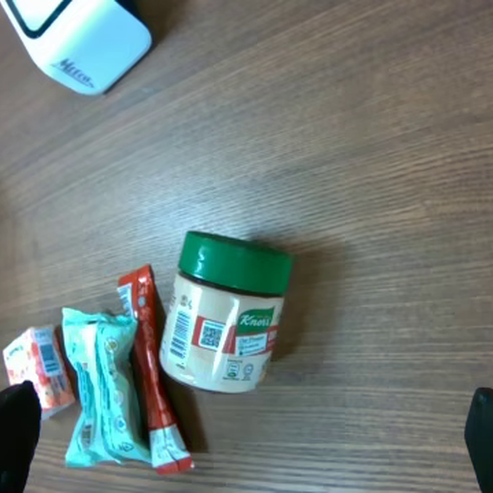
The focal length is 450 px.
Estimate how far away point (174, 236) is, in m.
0.34
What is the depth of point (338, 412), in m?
0.27
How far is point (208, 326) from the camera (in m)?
0.24
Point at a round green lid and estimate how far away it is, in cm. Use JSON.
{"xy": [225, 260], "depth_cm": 23.9}
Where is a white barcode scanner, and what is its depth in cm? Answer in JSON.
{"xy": [85, 36], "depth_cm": 33.9}
